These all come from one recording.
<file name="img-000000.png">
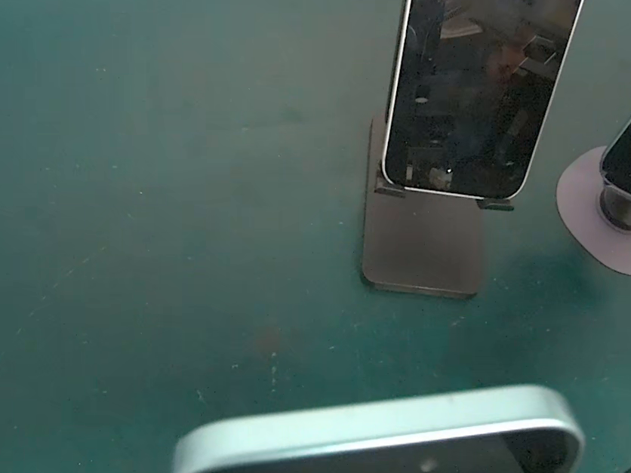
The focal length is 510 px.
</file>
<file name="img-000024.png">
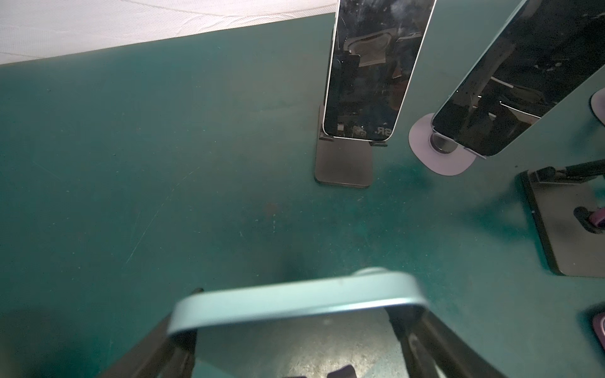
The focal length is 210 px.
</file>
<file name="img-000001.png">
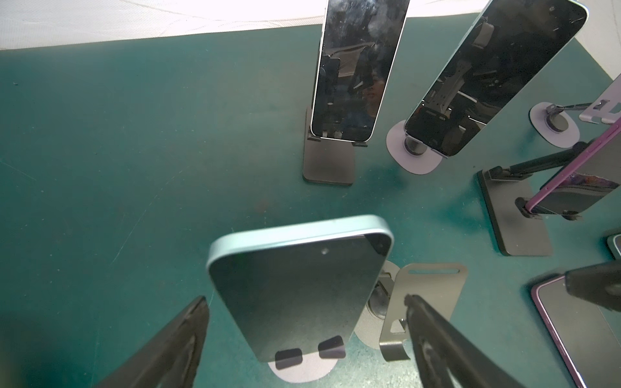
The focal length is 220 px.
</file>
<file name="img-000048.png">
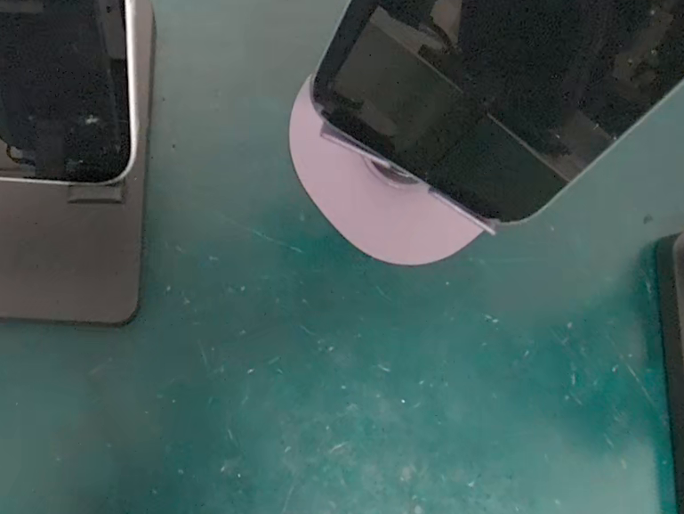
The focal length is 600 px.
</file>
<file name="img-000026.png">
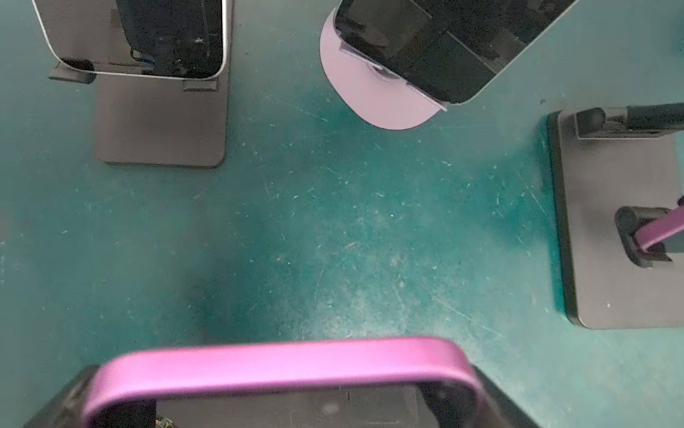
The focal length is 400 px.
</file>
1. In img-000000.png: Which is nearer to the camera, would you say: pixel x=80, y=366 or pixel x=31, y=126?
Pixel x=80, y=366.
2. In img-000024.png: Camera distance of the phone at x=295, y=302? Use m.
Roughly 0.051 meters.
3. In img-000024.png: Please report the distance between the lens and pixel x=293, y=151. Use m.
Roughly 0.279 meters.
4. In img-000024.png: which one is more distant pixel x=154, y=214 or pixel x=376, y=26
Pixel x=154, y=214.
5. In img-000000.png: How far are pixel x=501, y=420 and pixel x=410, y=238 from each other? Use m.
Roughly 0.225 meters.
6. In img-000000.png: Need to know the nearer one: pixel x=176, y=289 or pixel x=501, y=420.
Pixel x=501, y=420.
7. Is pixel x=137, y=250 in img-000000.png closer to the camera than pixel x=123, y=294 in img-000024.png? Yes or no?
No.
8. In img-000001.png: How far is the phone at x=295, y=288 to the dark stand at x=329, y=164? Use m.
Roughly 0.215 meters.
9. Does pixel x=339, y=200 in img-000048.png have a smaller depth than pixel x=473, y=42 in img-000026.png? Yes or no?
No.
